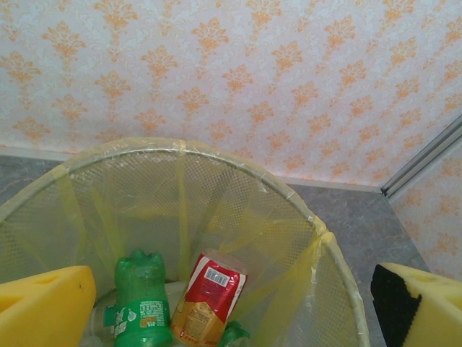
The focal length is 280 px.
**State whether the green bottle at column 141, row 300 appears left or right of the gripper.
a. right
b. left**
b.

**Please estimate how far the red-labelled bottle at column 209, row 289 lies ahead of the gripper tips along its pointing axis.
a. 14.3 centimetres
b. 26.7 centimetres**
a.

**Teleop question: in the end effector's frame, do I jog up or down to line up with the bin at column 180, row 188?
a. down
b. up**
a.

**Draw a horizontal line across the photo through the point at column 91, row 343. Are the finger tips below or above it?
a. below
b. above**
b.

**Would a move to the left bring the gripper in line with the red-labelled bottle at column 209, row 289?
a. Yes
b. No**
a.

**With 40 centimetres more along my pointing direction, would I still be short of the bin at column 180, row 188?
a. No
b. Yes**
a.

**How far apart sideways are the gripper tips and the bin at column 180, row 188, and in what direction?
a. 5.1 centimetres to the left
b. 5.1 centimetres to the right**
a.

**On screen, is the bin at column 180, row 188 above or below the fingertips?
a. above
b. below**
a.

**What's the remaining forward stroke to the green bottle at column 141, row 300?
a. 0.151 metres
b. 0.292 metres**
a.

